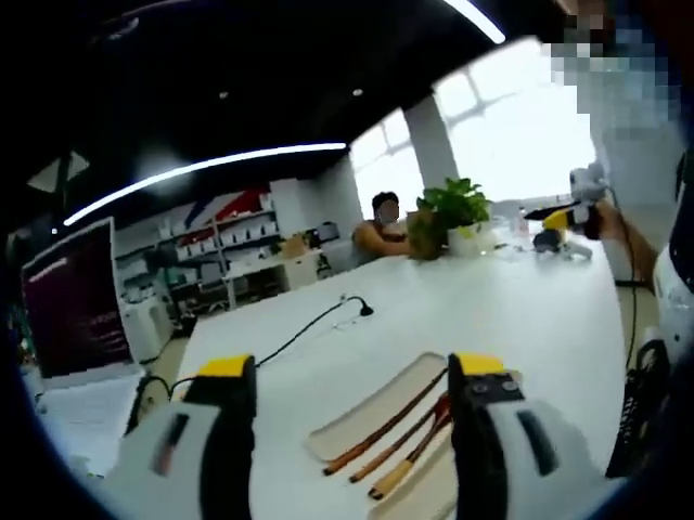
Prompt: Where along the depth axis is the spot at (385, 220), counting from the camera? Use inches.
Response: 64.3 inches

Prompt: camera to the beige cutlery case located at (369, 417) distance pls
Use inches.
Response: 9.4 inches

Prompt: From the camera's point of view, which is nearer: the spot at (467, 360) or the spot at (428, 152)?
Response: The spot at (467, 360)

Prompt: Tell me whether the spot at (215, 241) is closer to the camera than the spot at (415, 427).
Response: Nope

